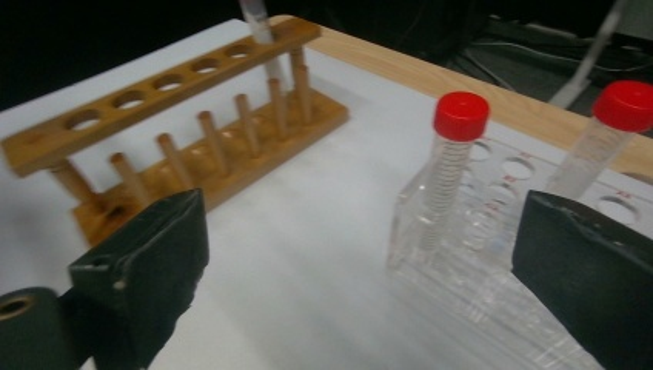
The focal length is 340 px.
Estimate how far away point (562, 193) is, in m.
0.169
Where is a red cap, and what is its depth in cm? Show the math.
Pixel: (624, 102)
Opposite edges: (622, 80), (622, 130)
Size in the image = 130 − 80 = 50 px
Actual size ≈ 2.1 cm
Depth = focal length × actual size / size in the image = 340 × 2.1 / 50 = 14.3 cm
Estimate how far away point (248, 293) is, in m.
0.219
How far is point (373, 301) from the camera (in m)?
0.211
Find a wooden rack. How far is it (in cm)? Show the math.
Pixel: (225, 161)
Opposite edges: (155, 76), (210, 207)
Size in the image = √((210 − 155)² + (207 − 76)²) = 142 px
Actual size ≈ 10.3 cm
Depth = focal length × actual size / size in the image = 340 × 10.3 / 142 = 24.7 cm
